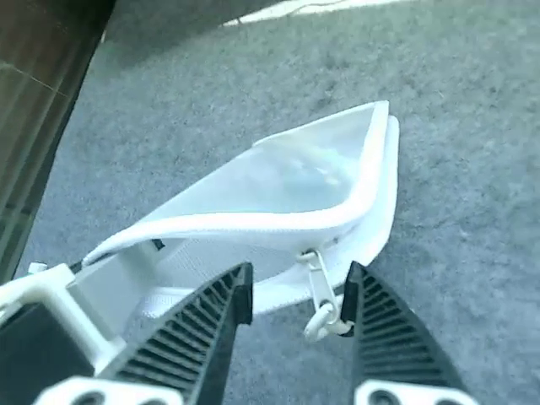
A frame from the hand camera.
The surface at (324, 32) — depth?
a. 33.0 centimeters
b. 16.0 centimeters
a
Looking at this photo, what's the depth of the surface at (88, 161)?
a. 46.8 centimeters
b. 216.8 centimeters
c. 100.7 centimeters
a
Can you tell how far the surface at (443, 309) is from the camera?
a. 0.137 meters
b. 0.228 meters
b
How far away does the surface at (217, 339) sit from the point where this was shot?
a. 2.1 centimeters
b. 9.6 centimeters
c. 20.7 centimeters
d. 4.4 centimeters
b
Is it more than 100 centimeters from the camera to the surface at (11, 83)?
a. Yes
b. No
b
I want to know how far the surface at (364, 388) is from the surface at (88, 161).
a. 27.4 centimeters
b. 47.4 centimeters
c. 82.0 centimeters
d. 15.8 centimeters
b
